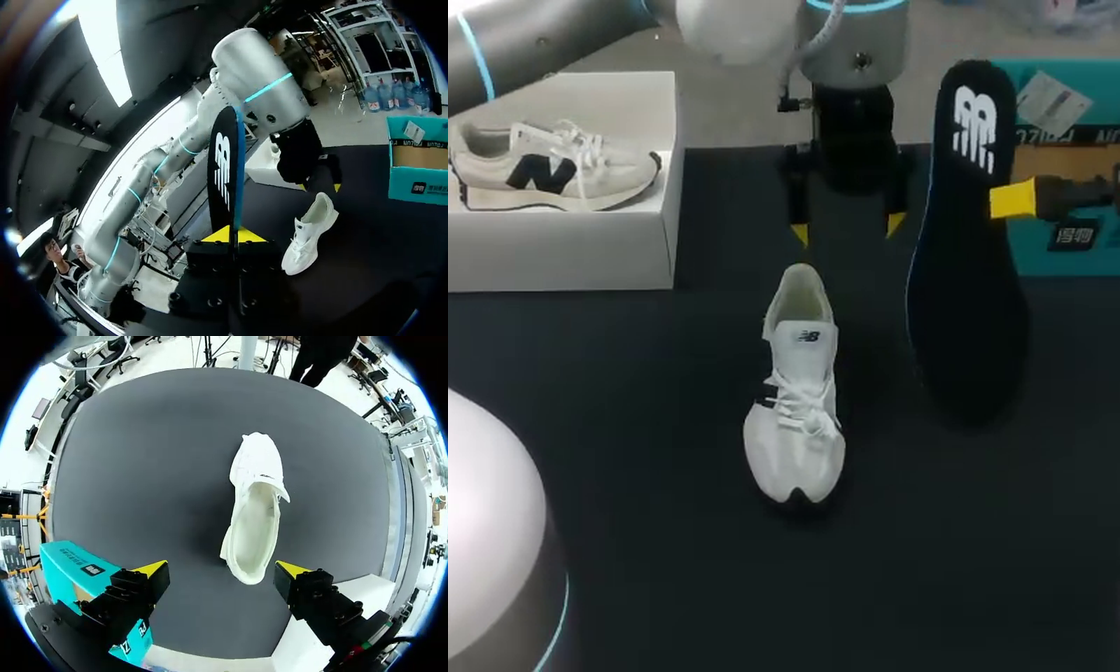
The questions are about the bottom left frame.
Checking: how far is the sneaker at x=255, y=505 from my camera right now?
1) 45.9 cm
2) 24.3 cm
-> 2)
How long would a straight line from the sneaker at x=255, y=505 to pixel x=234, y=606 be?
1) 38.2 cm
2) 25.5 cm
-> 2)
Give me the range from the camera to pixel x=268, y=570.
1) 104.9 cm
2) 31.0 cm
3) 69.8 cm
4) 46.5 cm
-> 2)
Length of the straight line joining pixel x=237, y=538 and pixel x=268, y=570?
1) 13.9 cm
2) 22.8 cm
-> 1)
